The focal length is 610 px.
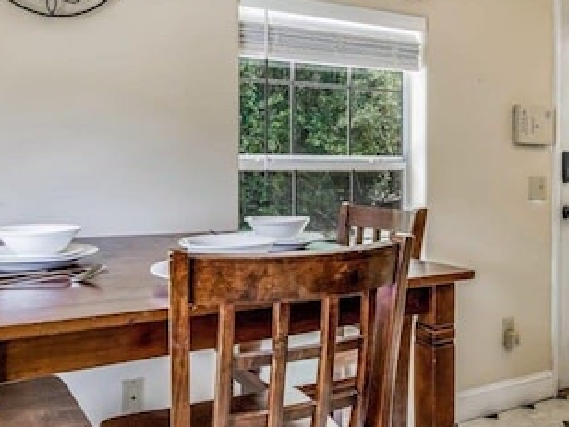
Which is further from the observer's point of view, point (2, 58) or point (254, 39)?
point (254, 39)

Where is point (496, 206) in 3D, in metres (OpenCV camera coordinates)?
(1.05, -0.04, 3.00)

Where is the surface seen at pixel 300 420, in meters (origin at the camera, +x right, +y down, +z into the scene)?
(0.04, 0.47, 1.43)

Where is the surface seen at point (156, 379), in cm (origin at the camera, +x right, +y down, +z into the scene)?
(-44, 57, 217)

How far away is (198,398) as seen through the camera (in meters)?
2.25

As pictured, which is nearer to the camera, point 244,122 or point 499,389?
point 244,122

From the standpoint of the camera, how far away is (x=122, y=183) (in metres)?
2.09

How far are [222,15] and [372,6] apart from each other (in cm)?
72

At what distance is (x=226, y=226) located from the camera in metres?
2.29

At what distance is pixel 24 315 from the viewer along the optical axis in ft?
3.49

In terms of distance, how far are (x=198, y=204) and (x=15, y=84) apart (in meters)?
0.72

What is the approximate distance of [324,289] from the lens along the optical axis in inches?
40.8

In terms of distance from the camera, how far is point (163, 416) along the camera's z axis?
1.44 m

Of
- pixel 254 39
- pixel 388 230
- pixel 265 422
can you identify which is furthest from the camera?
pixel 254 39

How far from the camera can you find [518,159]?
307 centimetres

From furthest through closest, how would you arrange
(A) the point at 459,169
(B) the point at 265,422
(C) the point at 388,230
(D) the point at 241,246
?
(A) the point at 459,169 → (C) the point at 388,230 → (D) the point at 241,246 → (B) the point at 265,422

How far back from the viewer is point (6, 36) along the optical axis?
189cm

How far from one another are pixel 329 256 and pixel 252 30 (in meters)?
1.51

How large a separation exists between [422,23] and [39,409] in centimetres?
216

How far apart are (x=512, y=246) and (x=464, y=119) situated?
0.72 metres

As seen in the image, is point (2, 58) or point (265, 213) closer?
point (2, 58)

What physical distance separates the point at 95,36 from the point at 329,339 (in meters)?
1.43

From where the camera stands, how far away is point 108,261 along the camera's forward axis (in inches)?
61.6
